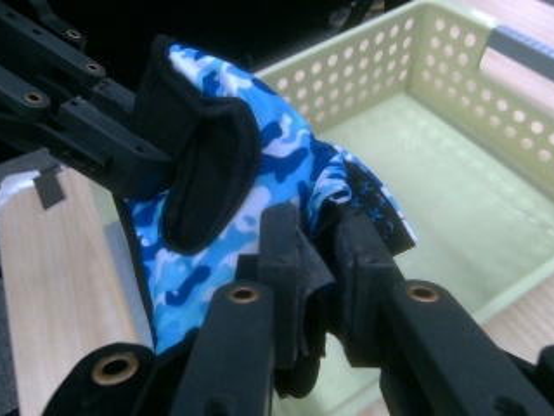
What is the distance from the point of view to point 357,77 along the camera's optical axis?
0.312m

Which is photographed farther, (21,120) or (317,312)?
(21,120)

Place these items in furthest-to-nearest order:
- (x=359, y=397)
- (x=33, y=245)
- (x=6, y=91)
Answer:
1. (x=33, y=245)
2. (x=359, y=397)
3. (x=6, y=91)

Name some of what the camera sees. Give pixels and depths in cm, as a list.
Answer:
- basket (470, 189): 28.4 cm
- glove (255, 200): 9.8 cm

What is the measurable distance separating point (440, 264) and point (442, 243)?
1.6 centimetres

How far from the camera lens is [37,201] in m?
0.336

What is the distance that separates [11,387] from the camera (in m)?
0.883

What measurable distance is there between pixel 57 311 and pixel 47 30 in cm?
20.0

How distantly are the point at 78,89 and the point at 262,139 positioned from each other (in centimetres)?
9.9

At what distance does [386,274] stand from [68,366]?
0.258m

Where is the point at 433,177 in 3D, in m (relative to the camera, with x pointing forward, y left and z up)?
(0.294, -0.122, 0.024)

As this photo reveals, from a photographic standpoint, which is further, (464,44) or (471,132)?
(471,132)

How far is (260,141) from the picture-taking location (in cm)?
9.8

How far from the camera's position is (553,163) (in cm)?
26.6

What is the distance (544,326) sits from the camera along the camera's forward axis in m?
0.225

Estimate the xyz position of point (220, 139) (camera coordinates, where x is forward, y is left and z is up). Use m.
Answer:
(0.101, 0.015, 0.018)

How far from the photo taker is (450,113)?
32.3 centimetres

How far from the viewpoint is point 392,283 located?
2.60 inches
